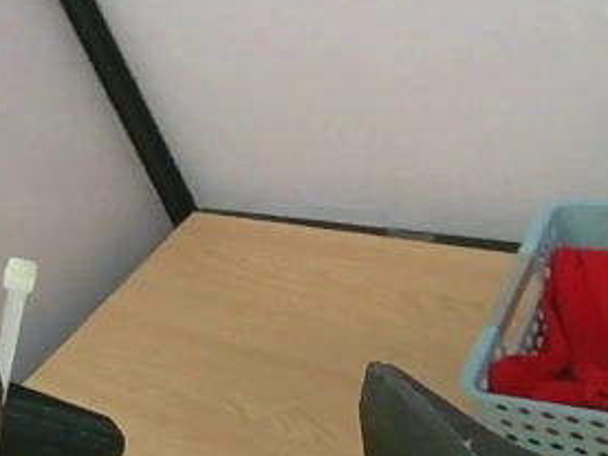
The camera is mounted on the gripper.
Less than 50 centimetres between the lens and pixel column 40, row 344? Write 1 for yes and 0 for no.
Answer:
0
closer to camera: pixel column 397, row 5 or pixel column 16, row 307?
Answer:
pixel column 16, row 307
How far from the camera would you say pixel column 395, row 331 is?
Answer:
76.1 centimetres
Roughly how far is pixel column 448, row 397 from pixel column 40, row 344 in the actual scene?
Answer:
50.5 centimetres
